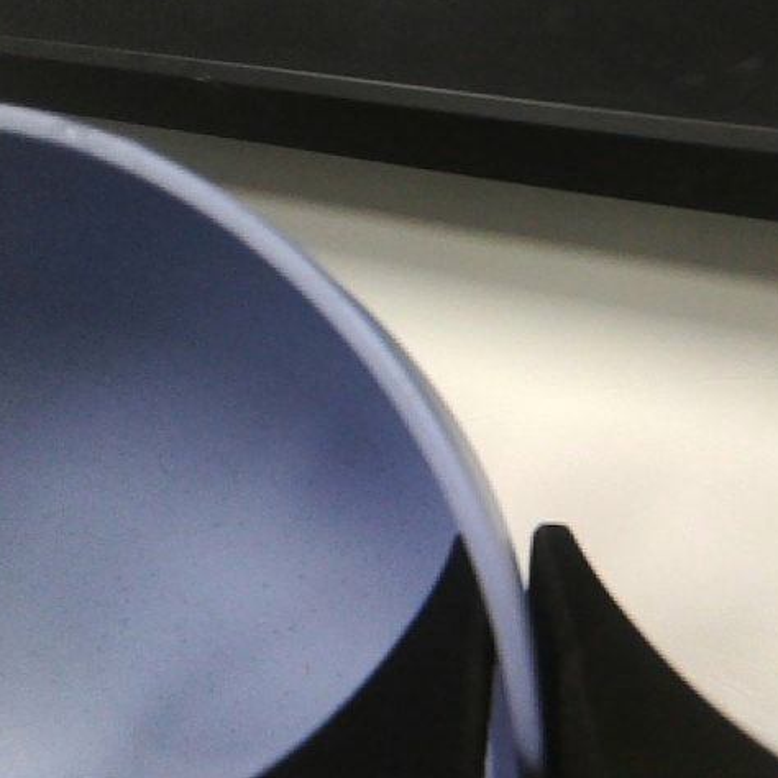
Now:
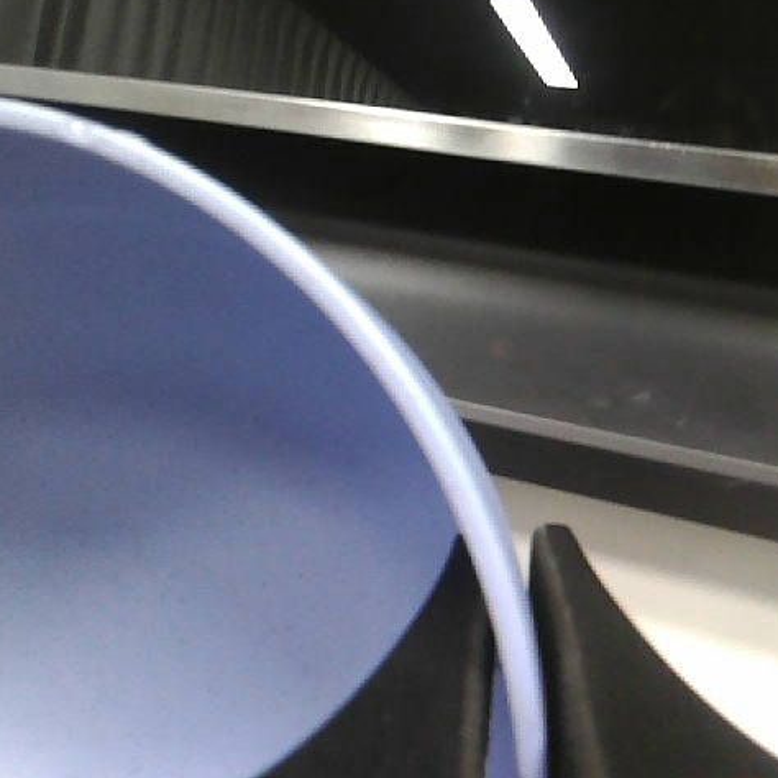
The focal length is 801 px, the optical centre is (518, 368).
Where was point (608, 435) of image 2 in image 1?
[704, 125]
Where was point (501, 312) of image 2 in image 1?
out of view
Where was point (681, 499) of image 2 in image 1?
out of view
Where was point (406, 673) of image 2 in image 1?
on the gripper
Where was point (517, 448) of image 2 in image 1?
[586, 155]
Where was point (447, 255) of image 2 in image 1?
out of view
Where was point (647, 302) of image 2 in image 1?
out of view
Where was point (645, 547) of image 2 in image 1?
[751, 258]
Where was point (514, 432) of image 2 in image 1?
[580, 133]
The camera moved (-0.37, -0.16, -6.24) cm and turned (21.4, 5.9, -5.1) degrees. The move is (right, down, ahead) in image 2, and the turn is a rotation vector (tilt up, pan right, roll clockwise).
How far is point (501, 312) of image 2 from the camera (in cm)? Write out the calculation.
Match in image 1: out of view, so can't triangulate
Depth by eye ≈ 36.7 cm
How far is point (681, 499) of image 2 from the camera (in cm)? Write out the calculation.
Match in image 1: out of view, so can't triangulate
Depth by eye ≈ 30.5 cm
